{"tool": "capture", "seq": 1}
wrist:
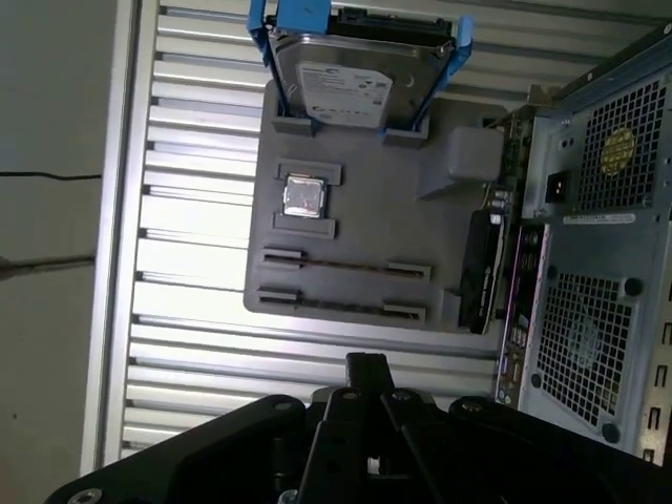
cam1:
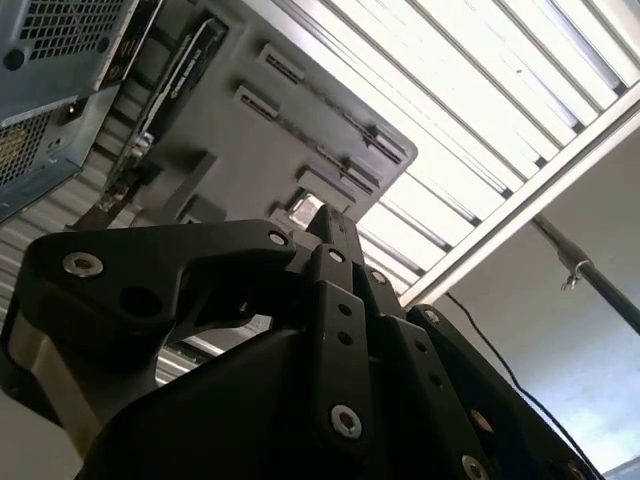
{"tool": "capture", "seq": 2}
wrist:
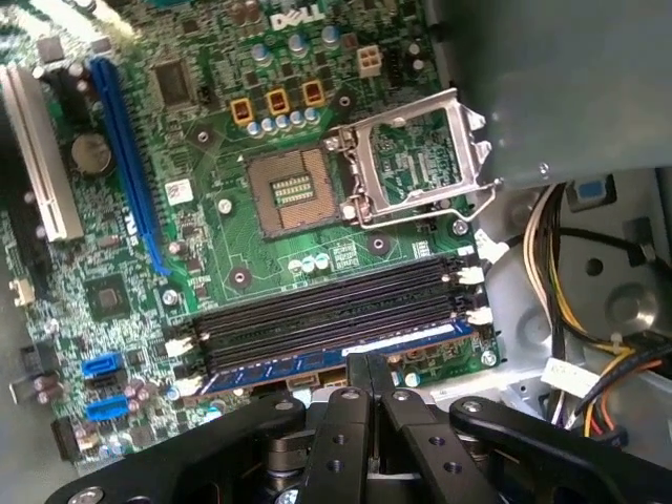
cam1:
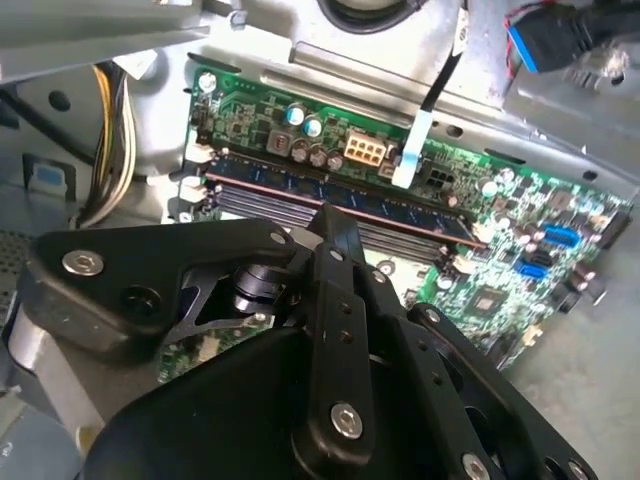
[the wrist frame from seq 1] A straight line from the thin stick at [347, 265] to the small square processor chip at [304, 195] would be 7.0 cm long.
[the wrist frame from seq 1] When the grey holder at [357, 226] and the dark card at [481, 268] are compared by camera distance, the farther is the grey holder.
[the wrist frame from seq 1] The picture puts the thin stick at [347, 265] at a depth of 36.4 cm.
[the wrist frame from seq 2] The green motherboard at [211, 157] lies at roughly 21.4 cm from the camera.
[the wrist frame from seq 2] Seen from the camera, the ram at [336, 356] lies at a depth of 20.5 cm.
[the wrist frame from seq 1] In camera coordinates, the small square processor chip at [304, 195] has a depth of 35.2 cm.
